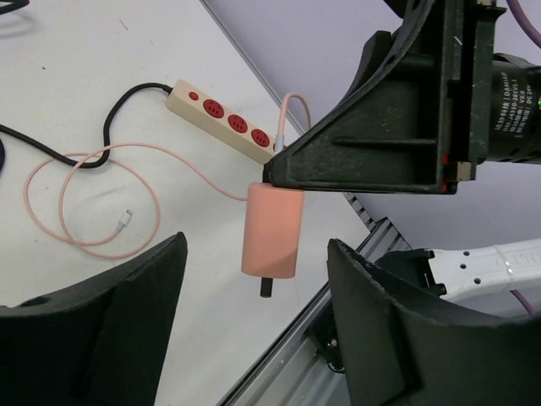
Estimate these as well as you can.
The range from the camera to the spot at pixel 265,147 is 553 millimetres.
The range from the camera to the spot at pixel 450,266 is 397 millimetres.
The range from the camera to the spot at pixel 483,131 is 155 millimetres.
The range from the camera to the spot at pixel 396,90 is 162 millimetres.
